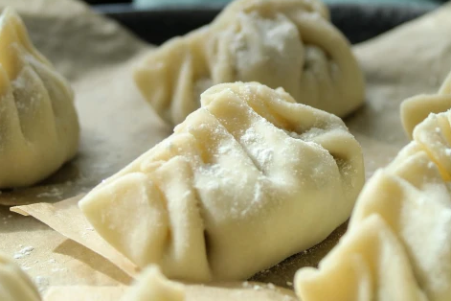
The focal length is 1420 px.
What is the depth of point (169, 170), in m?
0.47
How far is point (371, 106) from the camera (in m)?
0.57
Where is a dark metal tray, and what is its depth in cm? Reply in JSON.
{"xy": [194, 18], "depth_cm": 60.9}
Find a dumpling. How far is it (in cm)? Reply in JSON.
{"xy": [233, 186], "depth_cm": 46.9}
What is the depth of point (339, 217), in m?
0.48
